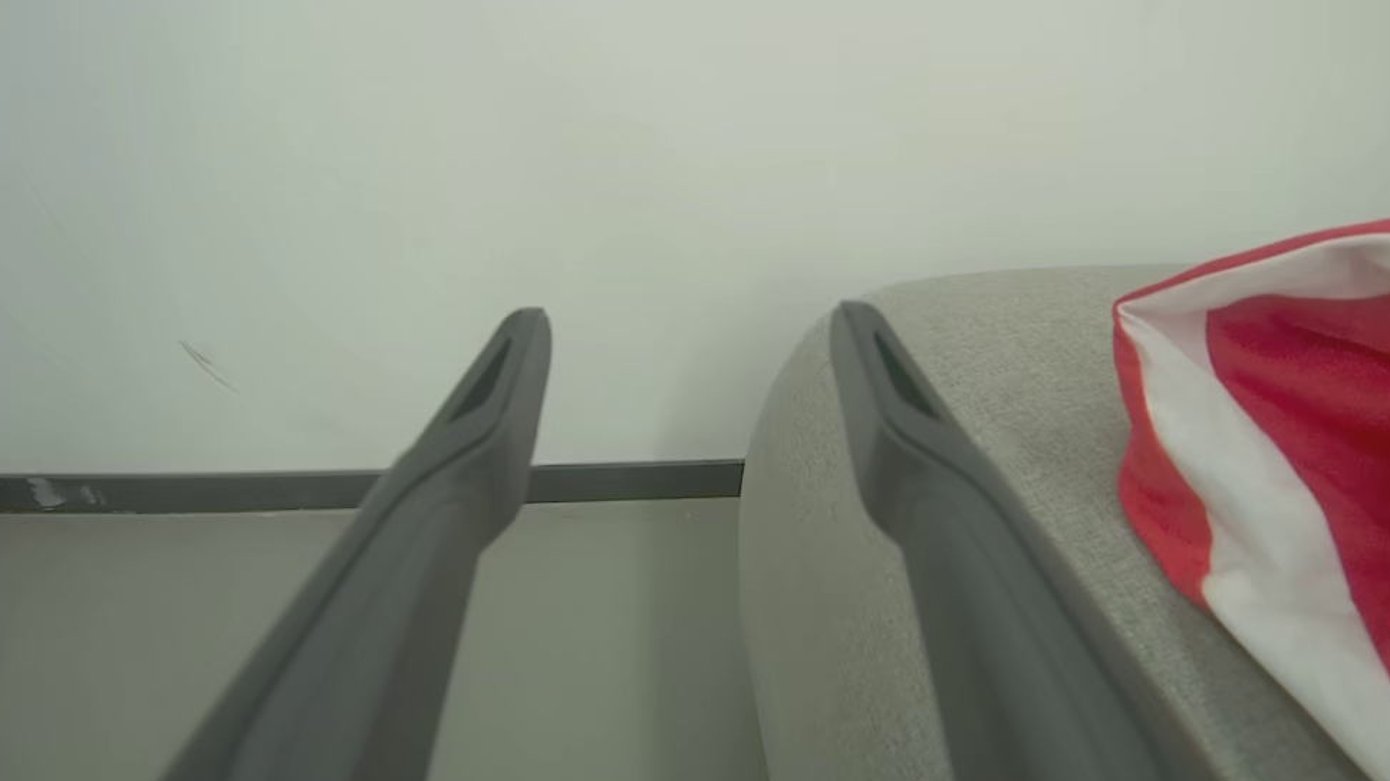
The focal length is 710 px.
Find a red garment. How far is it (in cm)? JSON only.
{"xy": [1346, 365], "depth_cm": 19.4}
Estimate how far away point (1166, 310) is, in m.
0.22
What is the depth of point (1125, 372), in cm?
22.7
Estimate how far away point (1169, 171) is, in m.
0.59
